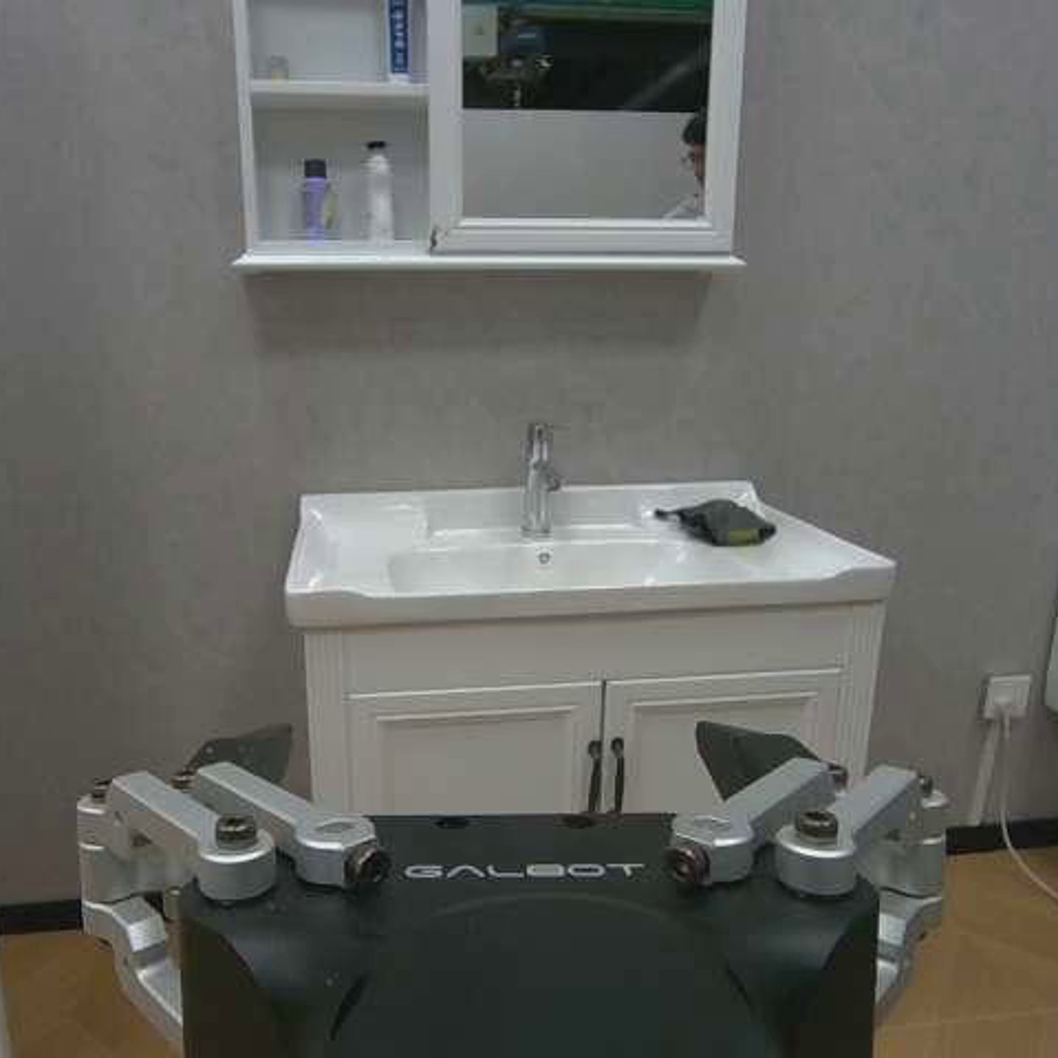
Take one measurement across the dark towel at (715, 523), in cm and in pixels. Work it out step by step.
Physical size ≈ 15.8 cm
Opposite edges: (675, 523), (772, 523)
Apparent size = 772 - 675 = 97 px
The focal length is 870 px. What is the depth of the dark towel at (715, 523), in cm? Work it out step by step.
Distance = focal length · physical size / apparent size = 870 · 15.8 / 97 = 141.7 cm
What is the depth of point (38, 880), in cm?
160.8
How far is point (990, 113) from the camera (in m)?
1.473
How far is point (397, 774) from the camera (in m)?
1.131
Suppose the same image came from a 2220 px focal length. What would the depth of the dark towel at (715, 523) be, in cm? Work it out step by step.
Distance = focal length · physical size / apparent size = 2220 · 15.8 / 97 = 361.6 cm
